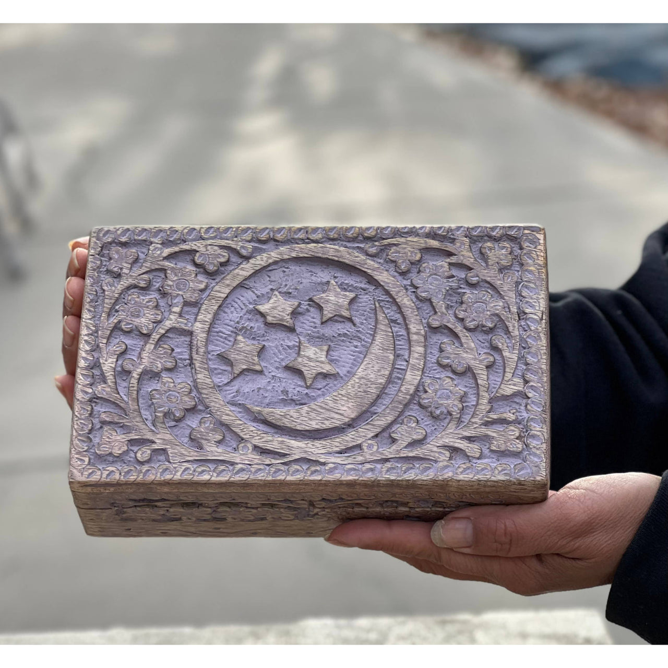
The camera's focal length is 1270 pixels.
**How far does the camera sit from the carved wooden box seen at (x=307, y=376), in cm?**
Approximately 67.2 cm.

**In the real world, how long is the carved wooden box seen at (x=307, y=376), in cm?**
Best guess, 25.0 cm.

